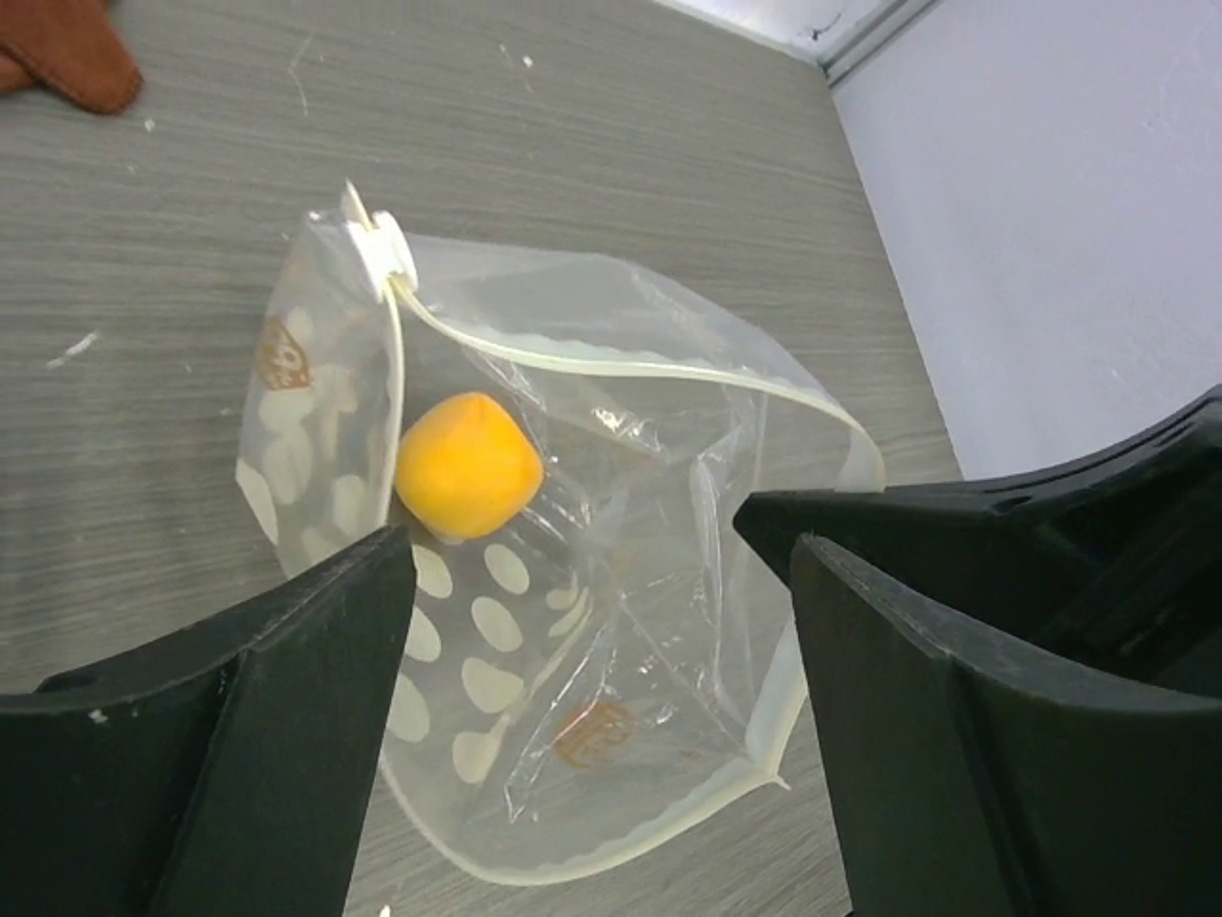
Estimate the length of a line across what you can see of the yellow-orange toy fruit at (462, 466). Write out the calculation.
Actual span ≈ 6.1 cm
Edges: (422, 416), (506, 520)
Span in pixels = √((506 - 422)² + (520 - 416)²) = 134 px
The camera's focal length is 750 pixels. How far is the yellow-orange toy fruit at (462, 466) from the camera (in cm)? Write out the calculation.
Depth = focal length × actual span / span in pixels = 750 × 6.1 / 134 = 34.1 cm
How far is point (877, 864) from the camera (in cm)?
10.1
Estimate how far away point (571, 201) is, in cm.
50.5
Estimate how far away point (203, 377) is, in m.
0.334
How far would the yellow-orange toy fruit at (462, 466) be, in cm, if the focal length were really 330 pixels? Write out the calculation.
Depth = focal length × actual span / span in pixels = 330 × 6.1 / 134 = 15.0 cm
